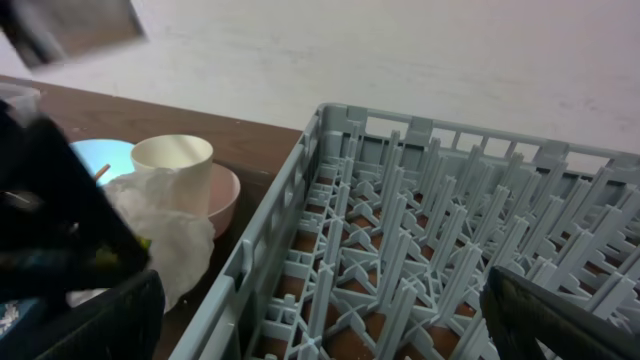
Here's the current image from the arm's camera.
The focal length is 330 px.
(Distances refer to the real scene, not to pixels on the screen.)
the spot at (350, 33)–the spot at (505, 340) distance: 524 millimetres
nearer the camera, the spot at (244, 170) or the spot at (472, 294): the spot at (472, 294)
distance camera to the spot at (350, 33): 528 millimetres
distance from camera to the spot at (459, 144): 516 millimetres
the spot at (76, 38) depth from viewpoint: 125 millimetres
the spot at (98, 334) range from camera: 69 millimetres
